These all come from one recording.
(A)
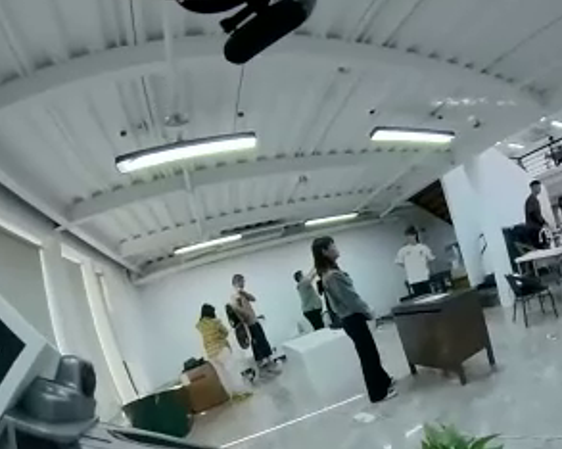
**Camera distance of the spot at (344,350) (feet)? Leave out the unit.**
10.0

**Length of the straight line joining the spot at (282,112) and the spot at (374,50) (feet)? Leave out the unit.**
3.6

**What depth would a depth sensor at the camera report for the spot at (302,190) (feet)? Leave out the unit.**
17.0

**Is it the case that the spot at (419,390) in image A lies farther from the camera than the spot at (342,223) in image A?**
No.

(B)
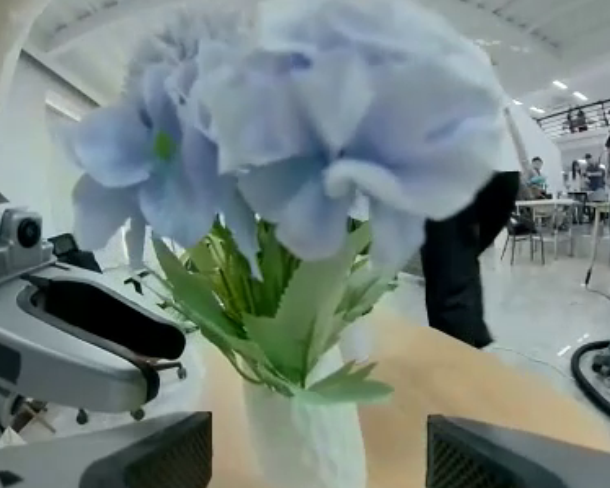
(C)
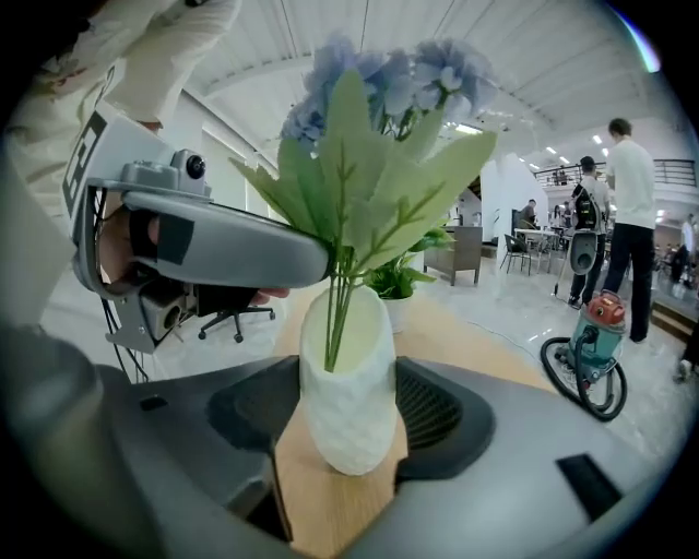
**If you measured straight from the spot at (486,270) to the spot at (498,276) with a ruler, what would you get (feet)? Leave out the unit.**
1.5

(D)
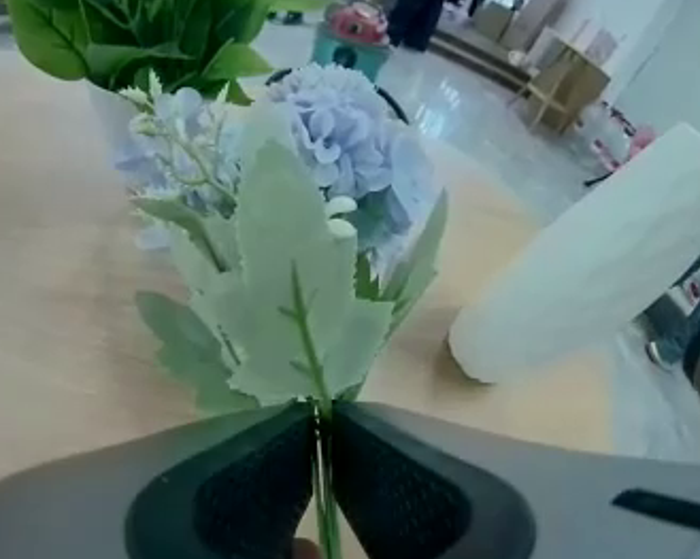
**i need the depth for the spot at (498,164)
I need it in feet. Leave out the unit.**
5.3

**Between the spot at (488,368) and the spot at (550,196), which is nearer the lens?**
spot at (488,368)

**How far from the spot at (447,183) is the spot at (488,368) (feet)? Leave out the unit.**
0.8

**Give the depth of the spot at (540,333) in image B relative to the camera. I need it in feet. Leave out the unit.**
3.3

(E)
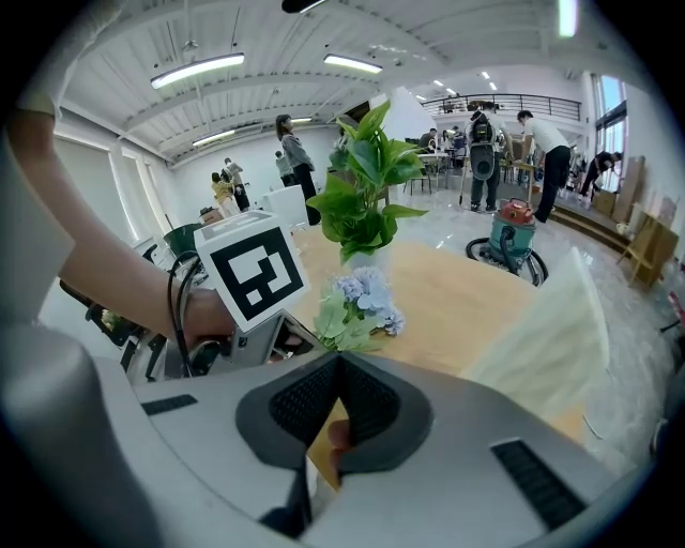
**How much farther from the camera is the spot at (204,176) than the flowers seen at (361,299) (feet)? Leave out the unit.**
11.3

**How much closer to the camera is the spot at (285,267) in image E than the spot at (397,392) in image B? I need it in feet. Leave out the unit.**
0.6

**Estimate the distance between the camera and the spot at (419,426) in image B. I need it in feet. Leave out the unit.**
0.8

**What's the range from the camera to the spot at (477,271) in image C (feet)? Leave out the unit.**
6.1

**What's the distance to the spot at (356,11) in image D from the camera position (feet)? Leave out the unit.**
3.2

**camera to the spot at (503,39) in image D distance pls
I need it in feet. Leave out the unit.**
11.4

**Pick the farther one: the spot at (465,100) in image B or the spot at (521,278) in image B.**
spot at (521,278) in image B

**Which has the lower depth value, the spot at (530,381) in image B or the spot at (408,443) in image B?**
spot at (408,443) in image B

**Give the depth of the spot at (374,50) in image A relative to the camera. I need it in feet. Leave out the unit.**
7.4

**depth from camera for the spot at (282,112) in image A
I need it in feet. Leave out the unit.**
10.1

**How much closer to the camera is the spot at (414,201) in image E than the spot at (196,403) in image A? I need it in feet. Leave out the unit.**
5.3

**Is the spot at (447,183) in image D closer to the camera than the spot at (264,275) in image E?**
No.

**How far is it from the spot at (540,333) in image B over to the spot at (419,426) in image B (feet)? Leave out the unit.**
4.8

